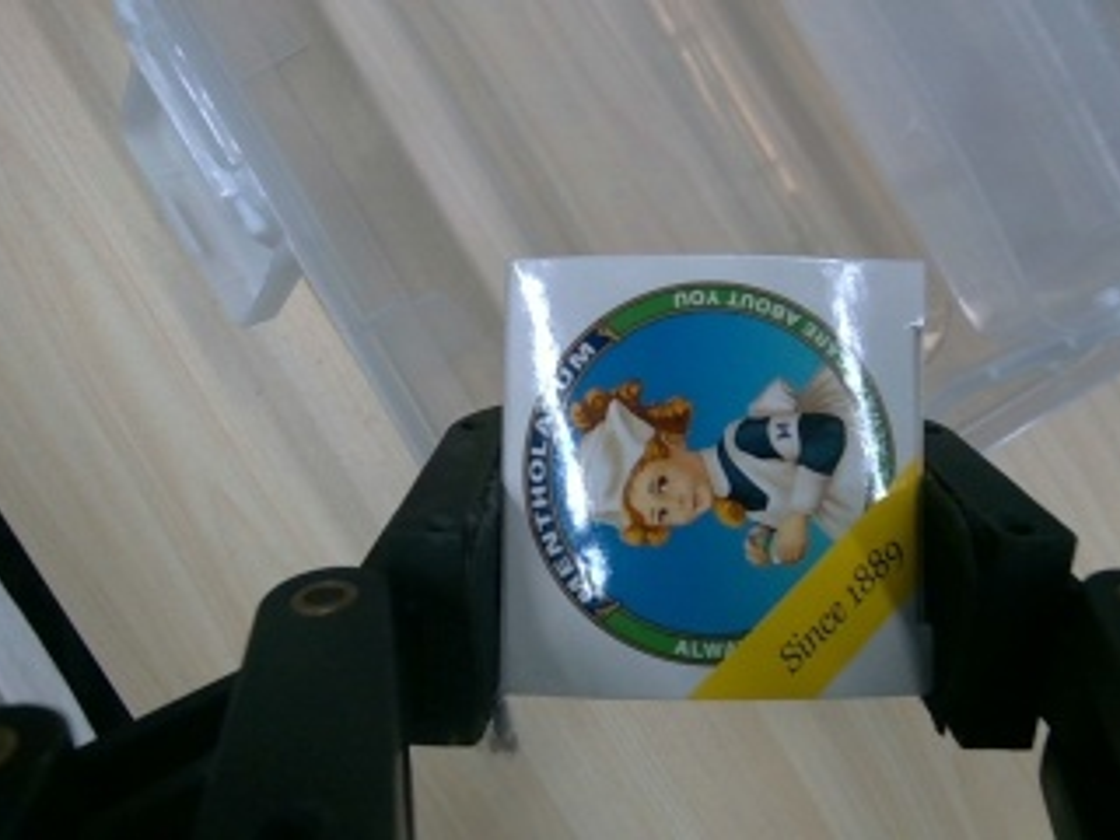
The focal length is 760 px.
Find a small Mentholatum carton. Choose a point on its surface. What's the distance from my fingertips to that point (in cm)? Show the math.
Where the fingertips would meet: pixel (689, 463), depth ~ 11.2 cm
Small Mentholatum carton: pixel (708, 453), depth ~ 8.3 cm
Ahead = object depth - fingertip depth = 8.3 - 11.2 = -2.9 cm
Right of the fingertips ~ 0.0 cm
Down from the fingertips ~ -0.3 cm
Straight-line distance = sqrt(ahead**2 + right**2 + down**2) = sqrt((-2.9)**2 + 0.0**2 + (-0.3)**2) = 2.9 cm
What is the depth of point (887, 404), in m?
0.083
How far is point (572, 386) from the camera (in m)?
0.084
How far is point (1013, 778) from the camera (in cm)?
29.0
